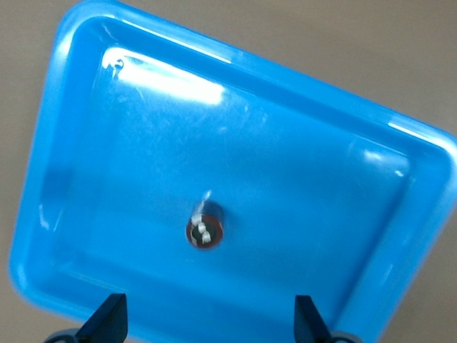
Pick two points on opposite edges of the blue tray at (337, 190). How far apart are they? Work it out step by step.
True size ≈ 33.4 cm
Edge pixels: (35, 137), (410, 282)
Size in the image = √((410 − 35)² + (282 − 137)²) = 402 px
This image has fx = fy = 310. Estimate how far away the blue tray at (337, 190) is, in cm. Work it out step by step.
Distance from the camera = focal length × true size ÷ size in the image = 310 × 33.4 ÷ 402 = 25.8 cm
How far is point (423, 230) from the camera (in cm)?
26.1
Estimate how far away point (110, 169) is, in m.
0.276
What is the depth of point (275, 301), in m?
0.305
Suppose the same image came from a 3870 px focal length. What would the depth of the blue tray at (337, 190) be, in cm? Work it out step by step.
Distance from the camera = focal length × true size ÷ size in the image = 3870 × 33.4 ÷ 402 = 321.5 cm
